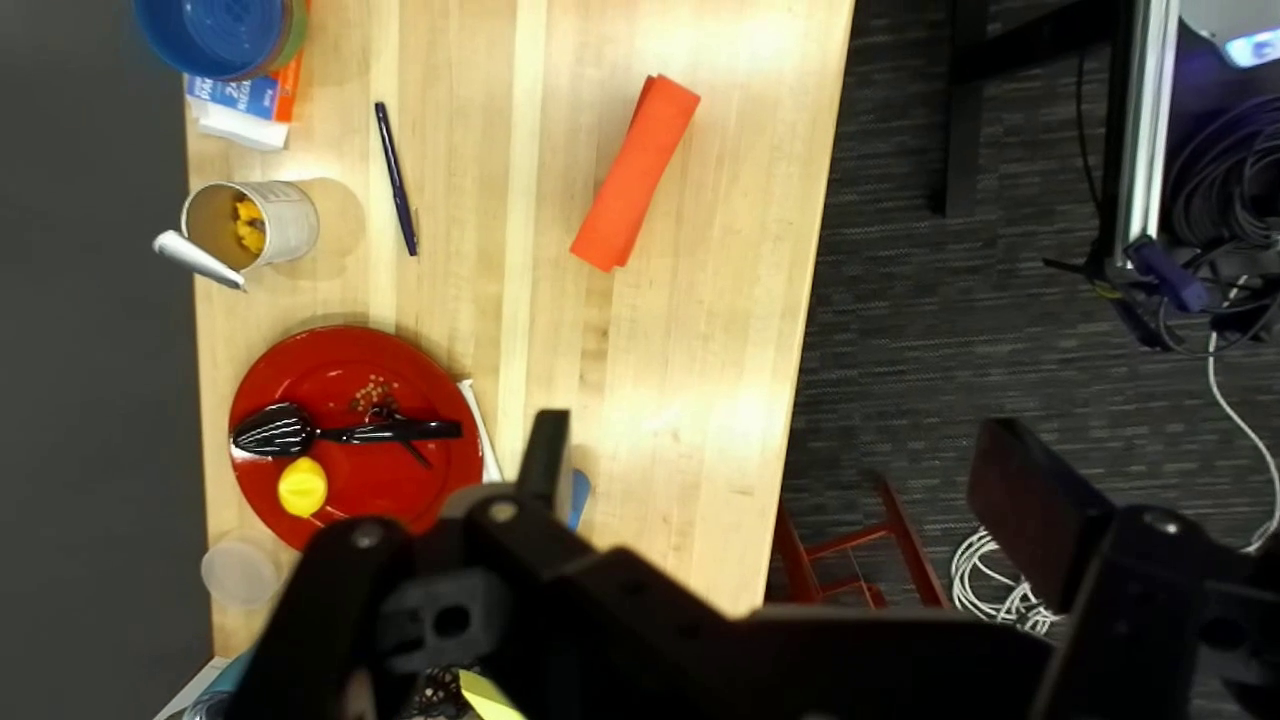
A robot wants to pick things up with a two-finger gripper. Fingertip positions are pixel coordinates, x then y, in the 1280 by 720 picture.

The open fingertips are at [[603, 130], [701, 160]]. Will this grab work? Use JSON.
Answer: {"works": true}

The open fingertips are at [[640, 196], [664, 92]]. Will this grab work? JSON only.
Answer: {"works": false, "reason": "too_narrow"}

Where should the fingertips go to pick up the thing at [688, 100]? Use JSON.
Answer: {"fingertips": [[604, 159], [669, 191]]}

